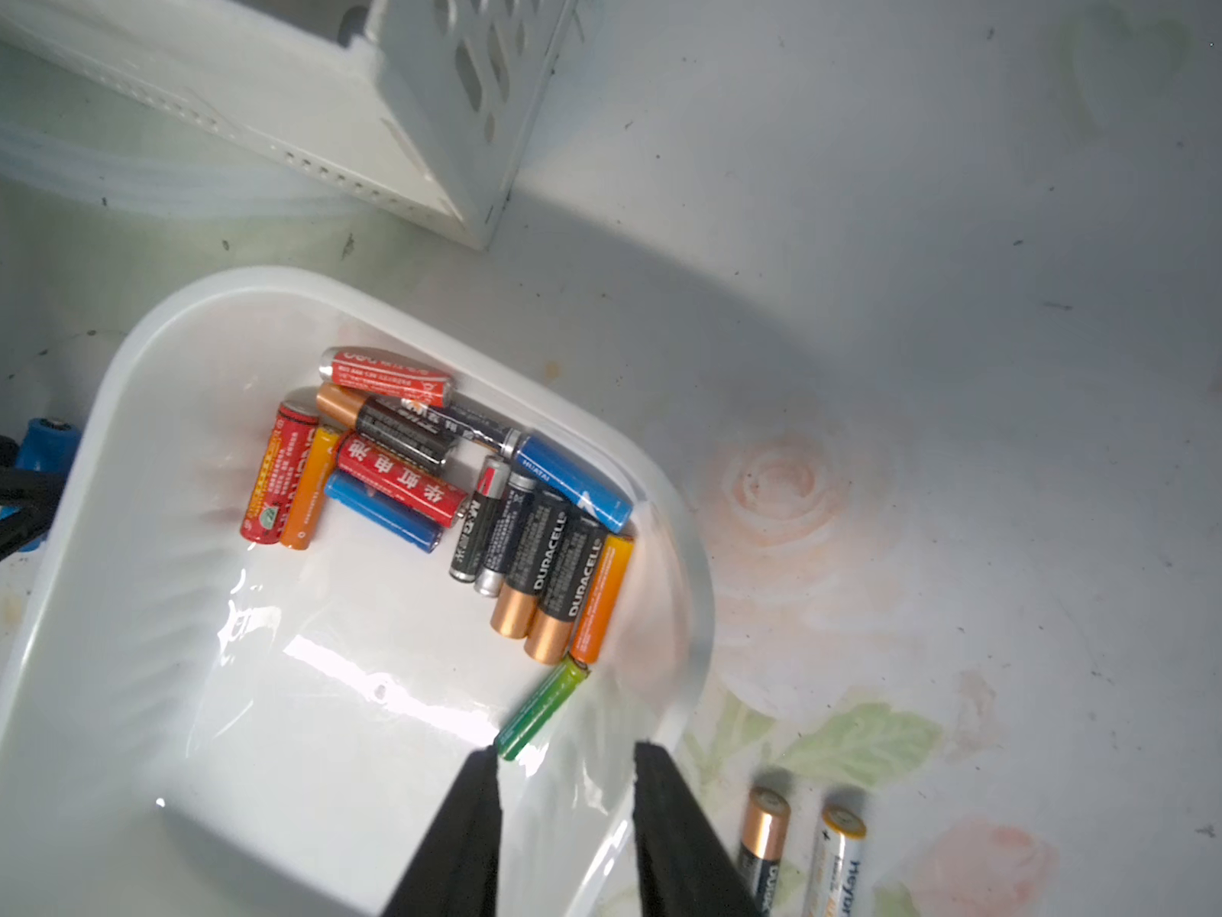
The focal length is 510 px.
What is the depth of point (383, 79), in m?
0.096
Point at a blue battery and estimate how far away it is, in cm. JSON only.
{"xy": [345, 488], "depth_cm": 18.3}
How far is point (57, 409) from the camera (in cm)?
20.8
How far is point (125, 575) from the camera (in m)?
0.153
